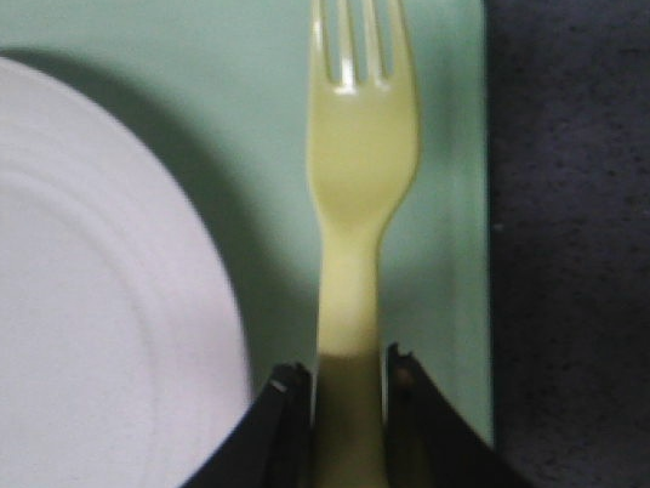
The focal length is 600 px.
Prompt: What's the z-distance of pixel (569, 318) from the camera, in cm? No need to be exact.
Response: 19 cm

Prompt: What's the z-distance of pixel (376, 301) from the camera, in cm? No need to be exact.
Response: 12 cm

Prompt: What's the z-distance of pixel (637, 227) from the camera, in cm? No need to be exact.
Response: 19 cm

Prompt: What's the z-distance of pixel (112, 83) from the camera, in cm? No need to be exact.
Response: 20 cm

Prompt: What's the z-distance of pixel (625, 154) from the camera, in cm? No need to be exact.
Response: 19 cm

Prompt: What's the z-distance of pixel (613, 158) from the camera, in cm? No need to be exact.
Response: 19 cm

